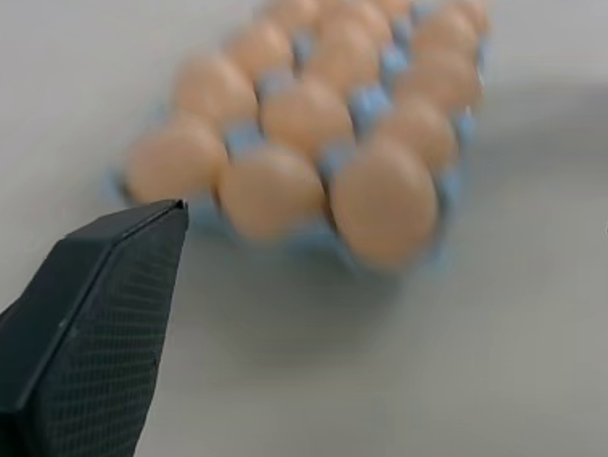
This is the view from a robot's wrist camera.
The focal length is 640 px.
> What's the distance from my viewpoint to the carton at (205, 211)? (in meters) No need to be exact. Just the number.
0.26
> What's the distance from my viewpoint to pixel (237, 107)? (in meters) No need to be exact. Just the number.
0.28
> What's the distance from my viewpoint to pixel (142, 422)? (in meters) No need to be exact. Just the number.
0.09
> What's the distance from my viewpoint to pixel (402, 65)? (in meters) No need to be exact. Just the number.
0.31
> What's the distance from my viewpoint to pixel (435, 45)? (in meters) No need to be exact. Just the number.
0.33
